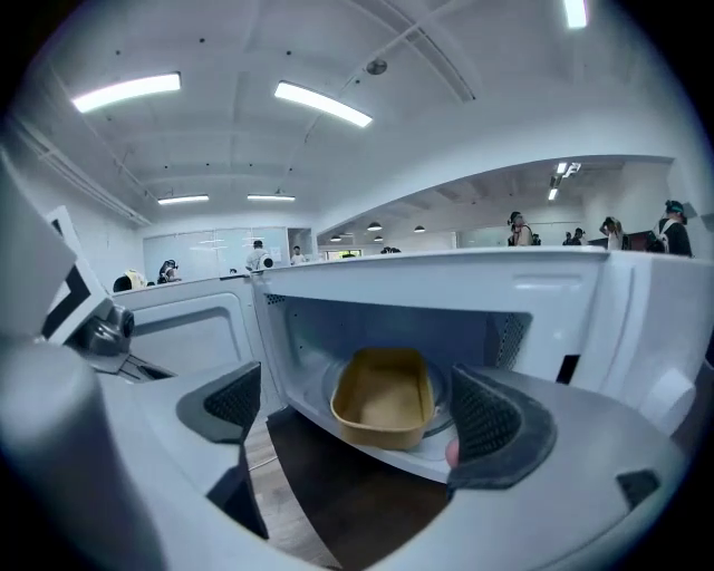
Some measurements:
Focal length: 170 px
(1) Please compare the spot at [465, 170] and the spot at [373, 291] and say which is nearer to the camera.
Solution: spot at [373, 291]
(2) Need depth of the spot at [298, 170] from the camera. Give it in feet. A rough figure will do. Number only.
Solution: 12
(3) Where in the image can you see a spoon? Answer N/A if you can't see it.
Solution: N/A
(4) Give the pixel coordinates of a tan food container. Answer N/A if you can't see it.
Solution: [385, 397]
